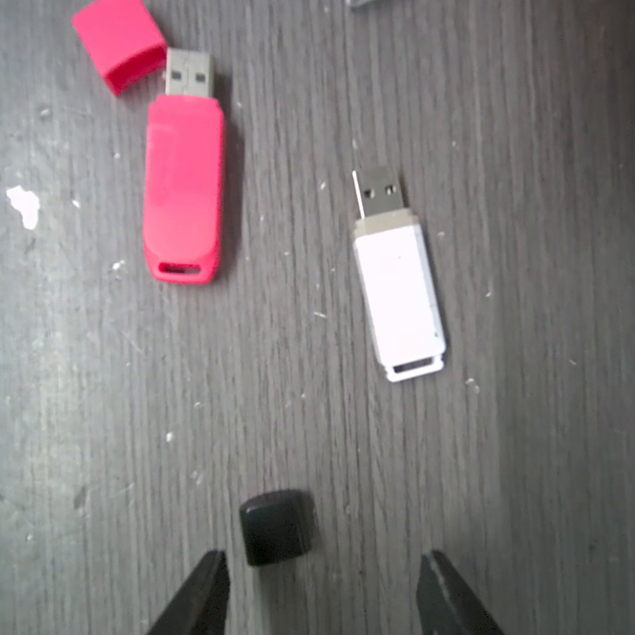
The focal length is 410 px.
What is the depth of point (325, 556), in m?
0.113
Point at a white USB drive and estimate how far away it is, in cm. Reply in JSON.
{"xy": [398, 284], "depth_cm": 10.9}
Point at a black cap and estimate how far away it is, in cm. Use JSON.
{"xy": [277, 528], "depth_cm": 10.7}
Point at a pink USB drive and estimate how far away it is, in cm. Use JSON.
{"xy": [182, 190], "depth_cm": 10.3}
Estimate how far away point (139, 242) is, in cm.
11.1
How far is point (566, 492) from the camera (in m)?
0.122
